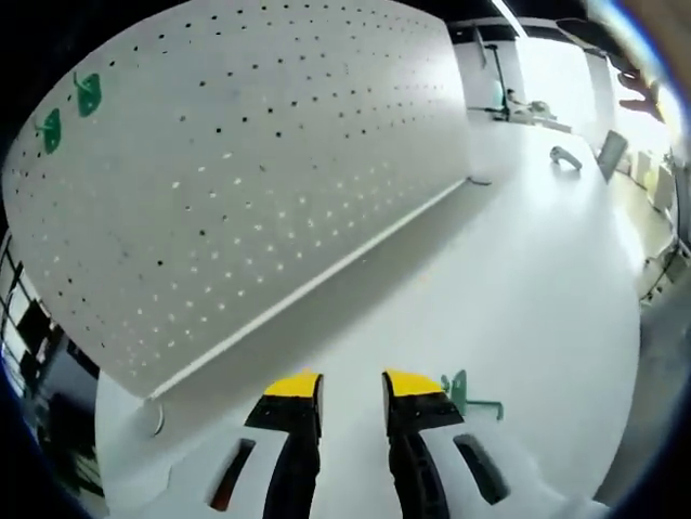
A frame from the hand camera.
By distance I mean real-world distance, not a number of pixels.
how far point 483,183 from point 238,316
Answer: 0.489 m
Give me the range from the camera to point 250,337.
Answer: 0.234 m
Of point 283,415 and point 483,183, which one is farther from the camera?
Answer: Point 483,183
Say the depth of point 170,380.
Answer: 0.190 m
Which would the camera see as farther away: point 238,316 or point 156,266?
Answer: Point 238,316
